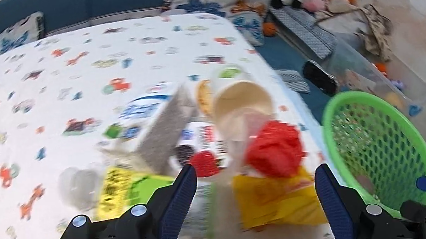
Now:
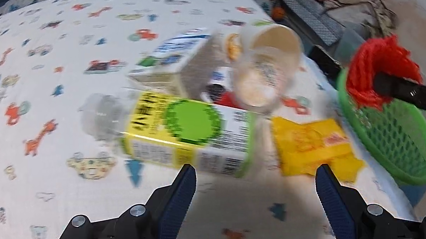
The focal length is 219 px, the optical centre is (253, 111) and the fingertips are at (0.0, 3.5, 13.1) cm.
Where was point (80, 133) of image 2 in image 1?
[63, 202]
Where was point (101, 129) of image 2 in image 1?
[79, 200]
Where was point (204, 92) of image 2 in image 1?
[172, 156]
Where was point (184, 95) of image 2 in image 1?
[147, 169]
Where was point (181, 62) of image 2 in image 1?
[139, 137]
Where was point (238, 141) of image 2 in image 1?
[199, 219]
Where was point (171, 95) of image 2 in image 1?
[135, 171]
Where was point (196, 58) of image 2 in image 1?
[156, 128]
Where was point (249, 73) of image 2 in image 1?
[219, 130]
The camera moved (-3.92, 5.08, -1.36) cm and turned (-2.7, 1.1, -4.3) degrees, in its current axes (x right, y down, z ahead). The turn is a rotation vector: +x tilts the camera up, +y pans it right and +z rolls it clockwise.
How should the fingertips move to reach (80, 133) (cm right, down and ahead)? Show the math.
Match in image 1: (63, 202)
Lens distortion: too large to triangulate
Estimated depth ≈ 16.7 cm
Right of the camera ≈ -17.3 cm
Down from the camera ≈ 2.2 cm
Offset = (right, down, depth) - fingertips = (-17.3, 2.2, 16.7) - (0.0, 3.5, 13.1) = (-17.3, -1.3, 3.6) cm
Between the fingers? no
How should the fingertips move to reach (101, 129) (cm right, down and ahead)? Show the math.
Match in image 1: (79, 200)
Lens distortion: too large to triangulate
Estimated depth ≈ 15.7 cm
Right of the camera ≈ -13.3 cm
Down from the camera ≈ 1.5 cm
Offset = (right, down, depth) - fingertips = (-13.3, 1.5, 15.7) - (0.0, 3.5, 13.1) = (-13.3, -2.0, 2.6) cm
Between the fingers? no
